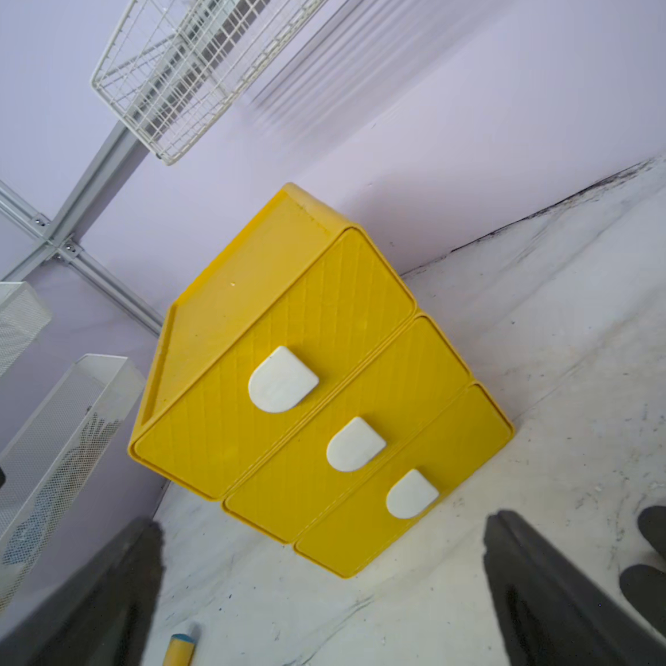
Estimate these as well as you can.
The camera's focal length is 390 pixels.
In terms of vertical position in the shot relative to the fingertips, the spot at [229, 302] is further up.
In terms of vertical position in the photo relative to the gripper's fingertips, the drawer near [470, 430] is further up.
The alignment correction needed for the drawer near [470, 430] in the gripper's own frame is 4.5 inches right and 4.7 inches down.
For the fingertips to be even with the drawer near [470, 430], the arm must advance 6.5 inches.
